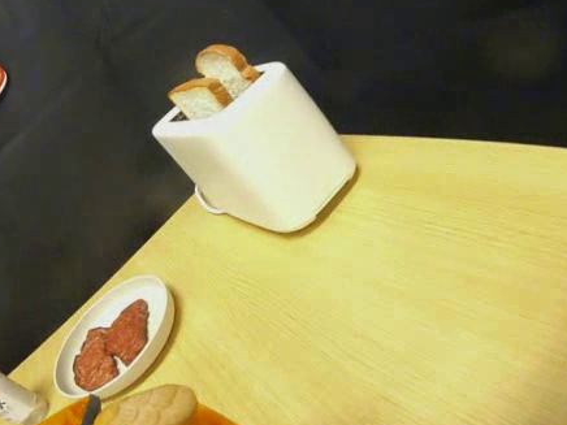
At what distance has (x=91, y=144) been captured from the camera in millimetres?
628

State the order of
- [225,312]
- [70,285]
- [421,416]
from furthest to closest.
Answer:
[70,285], [225,312], [421,416]

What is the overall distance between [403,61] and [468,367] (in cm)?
63.2

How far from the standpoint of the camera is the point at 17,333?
0.613 m

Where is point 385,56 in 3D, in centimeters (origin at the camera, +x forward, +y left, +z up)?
(71.4, -21.1, 31.5)

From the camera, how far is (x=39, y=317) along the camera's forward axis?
2.077 feet

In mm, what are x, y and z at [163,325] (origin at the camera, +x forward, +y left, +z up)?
(412, 121, -137)

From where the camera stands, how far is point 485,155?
0.367 meters

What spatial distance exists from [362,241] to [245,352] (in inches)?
6.09

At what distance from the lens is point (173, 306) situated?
1.463ft

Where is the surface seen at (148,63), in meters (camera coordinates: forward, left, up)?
(0.654, 0.217, 0.298)

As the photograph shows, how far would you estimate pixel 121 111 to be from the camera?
0.645 metres

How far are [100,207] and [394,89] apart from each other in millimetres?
607

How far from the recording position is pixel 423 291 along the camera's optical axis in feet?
0.995

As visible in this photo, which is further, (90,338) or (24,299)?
(24,299)

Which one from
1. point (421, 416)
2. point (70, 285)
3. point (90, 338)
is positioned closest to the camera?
point (421, 416)

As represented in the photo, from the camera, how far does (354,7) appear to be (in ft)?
2.153

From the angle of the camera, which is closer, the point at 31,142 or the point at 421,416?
the point at 421,416

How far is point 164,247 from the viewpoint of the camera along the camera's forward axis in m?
0.615

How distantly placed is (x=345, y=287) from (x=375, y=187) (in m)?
0.134

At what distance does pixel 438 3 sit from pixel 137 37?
0.525 metres

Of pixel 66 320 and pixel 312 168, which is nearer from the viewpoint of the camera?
pixel 312 168

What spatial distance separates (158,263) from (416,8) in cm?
63.3
